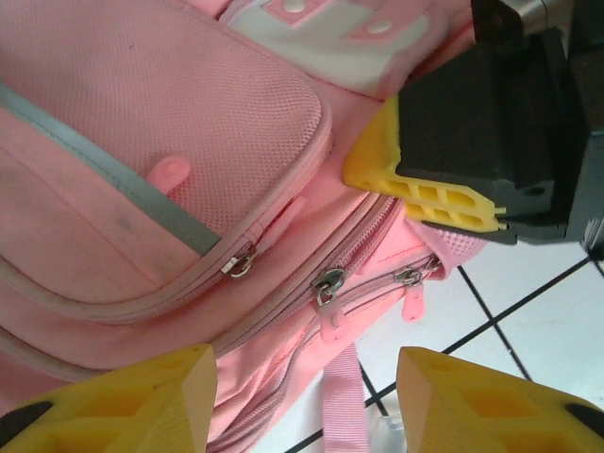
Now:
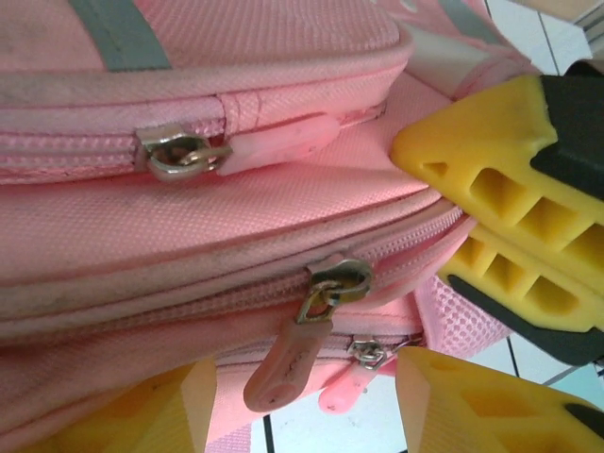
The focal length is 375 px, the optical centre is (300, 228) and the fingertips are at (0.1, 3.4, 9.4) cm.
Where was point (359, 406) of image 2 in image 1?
[427, 309]
